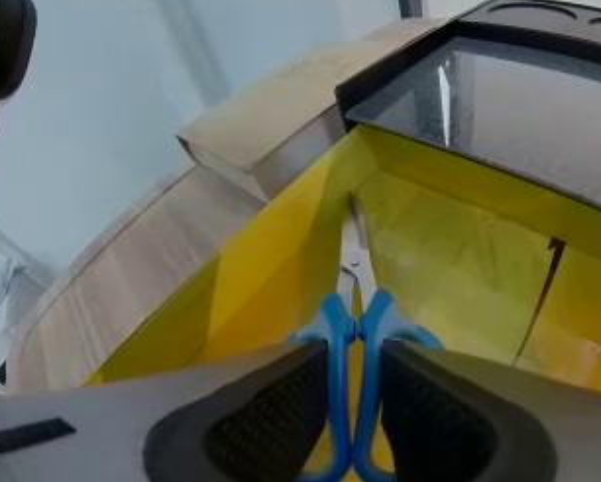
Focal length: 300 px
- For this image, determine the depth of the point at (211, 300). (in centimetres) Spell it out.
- Seventeen centimetres.
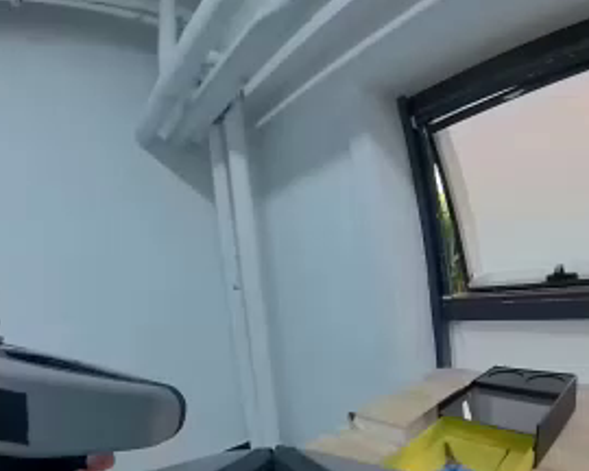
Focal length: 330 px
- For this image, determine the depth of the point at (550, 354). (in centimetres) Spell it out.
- Ninety-eight centimetres.
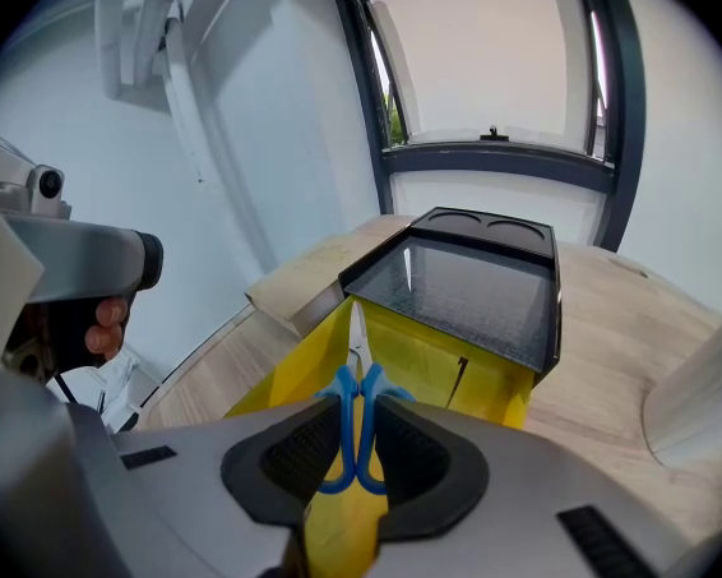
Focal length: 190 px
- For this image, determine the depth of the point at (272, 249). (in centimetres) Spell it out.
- One hundred twenty-seven centimetres.
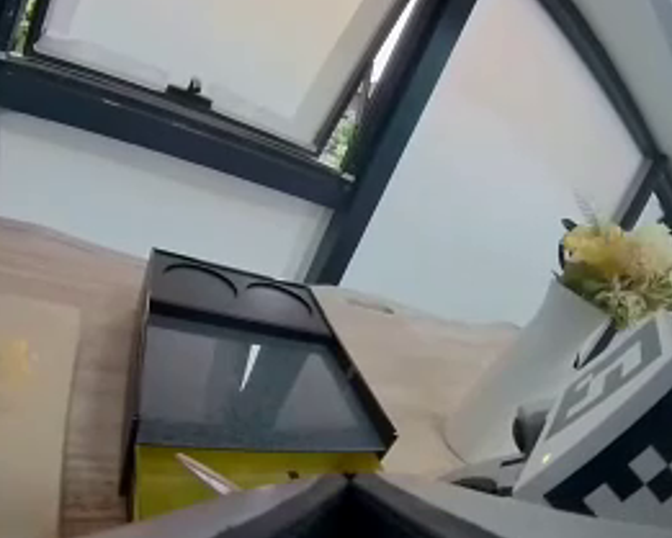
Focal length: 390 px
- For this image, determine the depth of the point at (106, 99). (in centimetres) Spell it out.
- Seventy centimetres.
